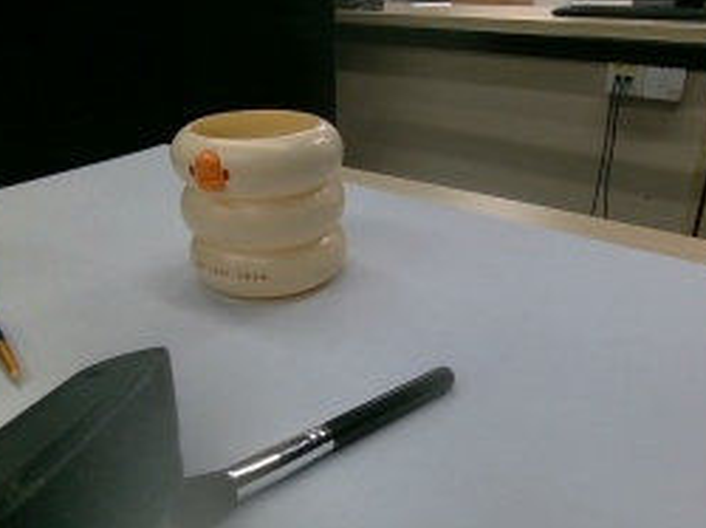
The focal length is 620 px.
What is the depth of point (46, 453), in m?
0.060
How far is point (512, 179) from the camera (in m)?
1.653
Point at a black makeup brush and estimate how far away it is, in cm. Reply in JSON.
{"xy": [317, 444], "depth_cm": 25.8}
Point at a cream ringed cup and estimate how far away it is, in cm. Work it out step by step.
Location: (261, 210)
Edge pixels: (182, 204), (343, 204)
Span in pixels = 343 - 182 = 161 px
True span: about 9.6 cm
Distance = focal length * true span / span in pixels = 620 * 9.6 / 161 = 37.0 cm
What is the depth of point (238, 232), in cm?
35.6
